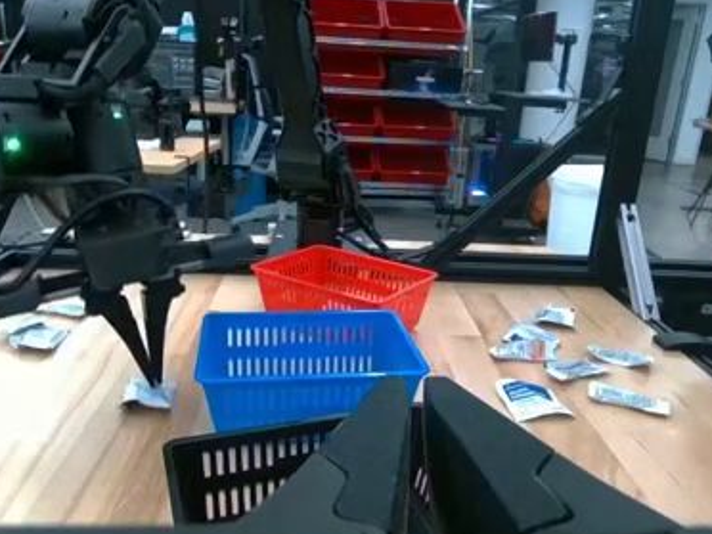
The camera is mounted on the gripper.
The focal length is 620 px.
more remote of the spot at pixel [410, 205] and the spot at pixel [138, 498]: The spot at pixel [410, 205].
measured depth of the spot at pixel [456, 127]: 275 cm.
the spot at pixel [536, 67] range from camera: 317 cm.
further back: the spot at pixel [577, 213] or the spot at pixel [414, 87]: The spot at pixel [414, 87].
the spot at pixel [368, 46] distance from viewpoint: 255 cm.
